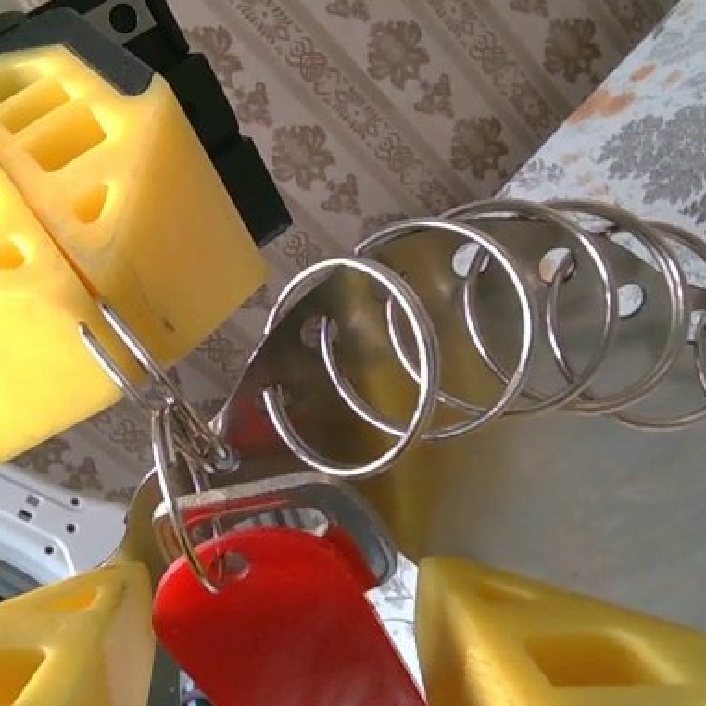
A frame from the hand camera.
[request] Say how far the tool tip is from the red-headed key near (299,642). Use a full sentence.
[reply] The gap between the jaw tips and the red-headed key near (299,642) is about 0.7 centimeters.
